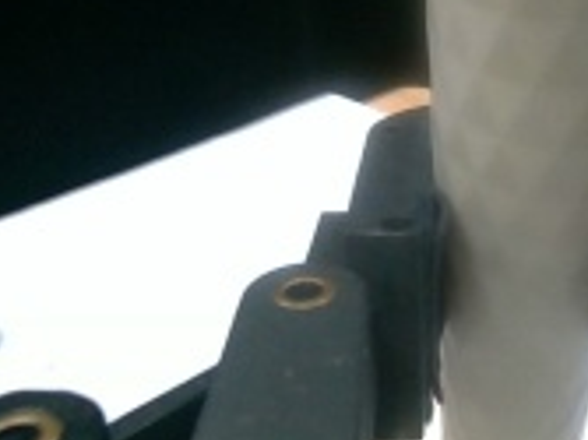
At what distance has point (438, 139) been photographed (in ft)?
0.26

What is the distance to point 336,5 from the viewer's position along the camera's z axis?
4.880ft

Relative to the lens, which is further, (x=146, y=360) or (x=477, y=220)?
(x=146, y=360)

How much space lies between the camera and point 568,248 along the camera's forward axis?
0.257ft

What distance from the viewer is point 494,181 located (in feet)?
0.25

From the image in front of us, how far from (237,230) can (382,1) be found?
3.800ft

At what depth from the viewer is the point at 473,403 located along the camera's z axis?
0.321 feet

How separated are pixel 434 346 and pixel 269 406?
0.03 metres

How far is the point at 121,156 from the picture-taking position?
4.382 ft

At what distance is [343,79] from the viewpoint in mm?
1568

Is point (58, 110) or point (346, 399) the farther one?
point (58, 110)

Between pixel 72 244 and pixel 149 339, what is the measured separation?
0.373 feet

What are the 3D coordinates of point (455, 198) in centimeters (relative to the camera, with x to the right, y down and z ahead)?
(1.8, -0.2, 8.1)

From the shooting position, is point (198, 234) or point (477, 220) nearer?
point (477, 220)

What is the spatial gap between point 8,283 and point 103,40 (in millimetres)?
828

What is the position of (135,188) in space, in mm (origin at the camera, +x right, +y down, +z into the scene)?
(-104, -23, 556)

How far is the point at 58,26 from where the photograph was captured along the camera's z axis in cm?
118.0

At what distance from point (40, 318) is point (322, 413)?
410mm

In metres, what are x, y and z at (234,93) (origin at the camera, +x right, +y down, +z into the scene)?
(-0.103, -0.232, 1.433)

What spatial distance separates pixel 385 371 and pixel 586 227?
26mm

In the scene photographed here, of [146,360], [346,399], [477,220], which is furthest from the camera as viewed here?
[146,360]

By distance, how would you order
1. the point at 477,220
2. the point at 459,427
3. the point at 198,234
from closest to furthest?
the point at 477,220
the point at 459,427
the point at 198,234

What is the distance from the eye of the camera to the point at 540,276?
0.266 ft
